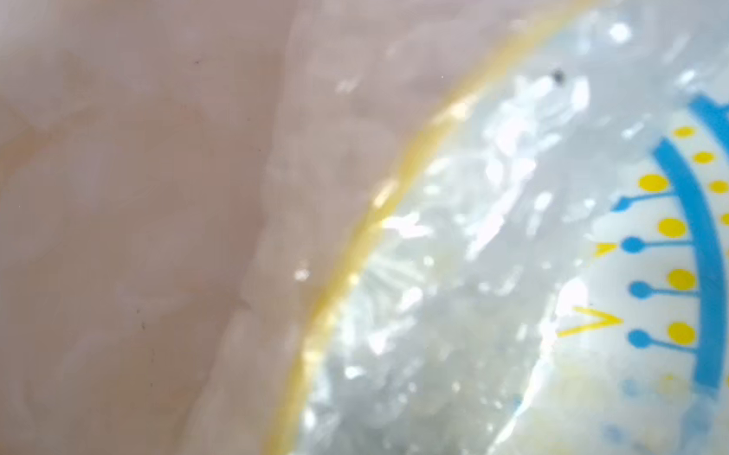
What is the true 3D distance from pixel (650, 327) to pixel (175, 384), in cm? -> around 9.4 cm
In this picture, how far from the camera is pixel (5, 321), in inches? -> around 3.4 in
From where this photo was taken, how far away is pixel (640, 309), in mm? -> around 132 mm
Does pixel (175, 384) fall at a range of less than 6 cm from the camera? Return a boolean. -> false
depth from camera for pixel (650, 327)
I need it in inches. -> around 5.2 in
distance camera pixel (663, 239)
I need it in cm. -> around 13.1 cm
